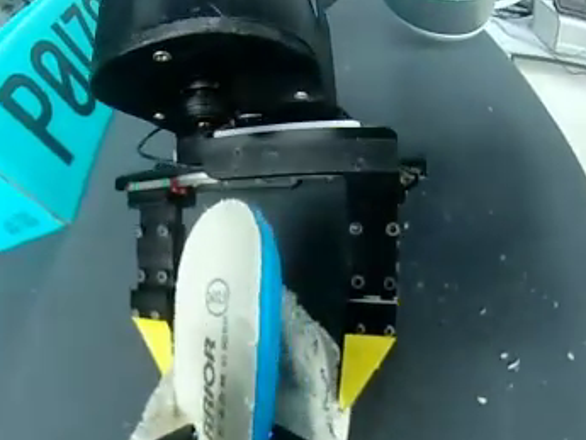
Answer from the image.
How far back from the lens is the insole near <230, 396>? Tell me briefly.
The camera sees the insole near <230, 396> at a depth of 99 millimeters.
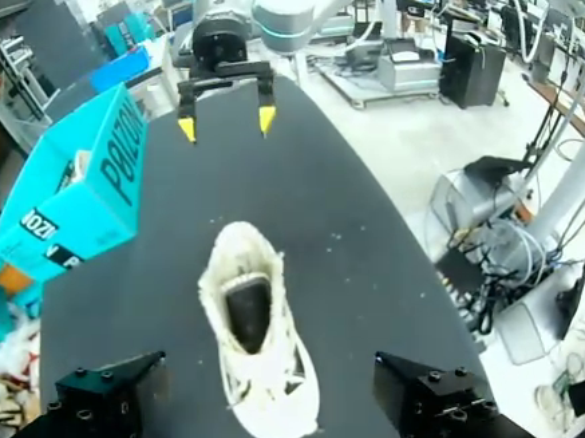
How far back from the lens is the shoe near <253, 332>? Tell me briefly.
The camera sees the shoe near <253, 332> at a depth of 256 millimeters.
